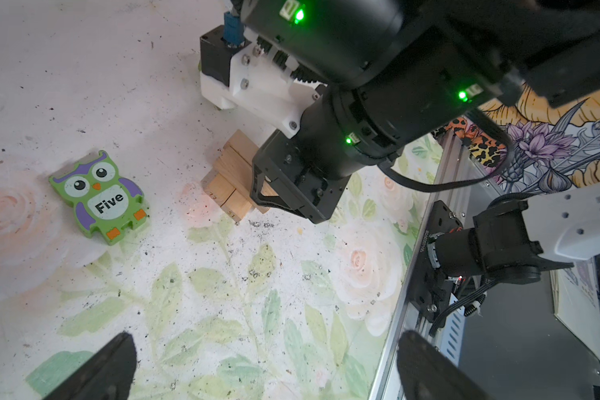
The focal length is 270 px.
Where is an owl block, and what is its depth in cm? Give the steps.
Pixel: (106, 198)
Endpoints: (80, 162), (126, 232)
Apparent size = sqrt((126 - 80)^2 + (232 - 162)^2) = 84 px
Physical size: about 6.8 cm
Depth = focal length * physical size / apparent size = 270 * 6.8 / 84 = 21.9 cm
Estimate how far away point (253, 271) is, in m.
0.291
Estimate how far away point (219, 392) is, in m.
0.242
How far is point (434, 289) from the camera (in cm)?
39.5
